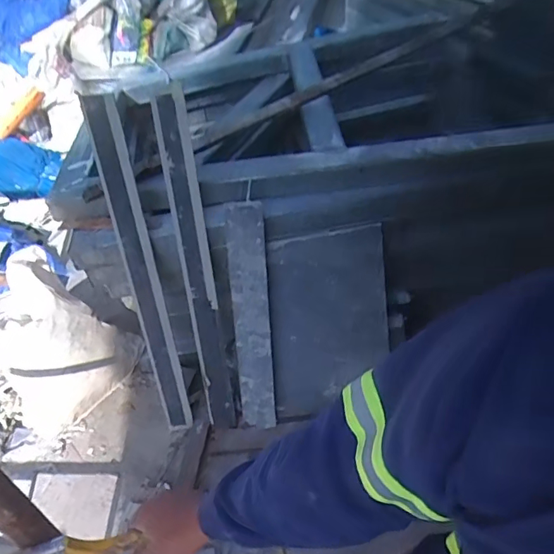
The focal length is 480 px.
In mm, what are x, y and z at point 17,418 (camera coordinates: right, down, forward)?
(-894, 487, 1666)

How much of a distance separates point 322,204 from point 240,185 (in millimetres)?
238

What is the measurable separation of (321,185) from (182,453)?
0.937 metres

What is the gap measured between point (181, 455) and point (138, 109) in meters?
1.377

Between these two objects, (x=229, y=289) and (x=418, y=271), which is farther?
(x=418, y=271)

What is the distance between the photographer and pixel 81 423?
1.663 metres

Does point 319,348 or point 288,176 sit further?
point 319,348

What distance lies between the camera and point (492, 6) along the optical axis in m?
1.949

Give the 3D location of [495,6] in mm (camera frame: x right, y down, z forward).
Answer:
(879, -1090, 1948)

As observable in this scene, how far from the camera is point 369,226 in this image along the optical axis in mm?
1409

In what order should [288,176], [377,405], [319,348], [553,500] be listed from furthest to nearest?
1. [319,348]
2. [288,176]
3. [377,405]
4. [553,500]

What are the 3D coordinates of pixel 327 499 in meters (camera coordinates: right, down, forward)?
(0.046, 0.200, 0.436)

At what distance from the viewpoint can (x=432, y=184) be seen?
1396mm

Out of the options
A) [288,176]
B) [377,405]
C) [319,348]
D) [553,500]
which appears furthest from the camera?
[319,348]

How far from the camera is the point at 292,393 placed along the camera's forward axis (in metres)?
1.570

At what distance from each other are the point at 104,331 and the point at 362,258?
90.0 centimetres

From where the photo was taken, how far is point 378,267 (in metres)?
1.496

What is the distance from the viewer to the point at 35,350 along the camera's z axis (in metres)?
1.556

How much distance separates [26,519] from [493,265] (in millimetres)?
1542

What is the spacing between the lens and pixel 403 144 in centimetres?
131.4

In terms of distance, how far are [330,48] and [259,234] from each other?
139.5cm

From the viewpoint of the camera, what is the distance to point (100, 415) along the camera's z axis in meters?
1.707

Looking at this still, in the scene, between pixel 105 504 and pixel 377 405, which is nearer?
pixel 377 405
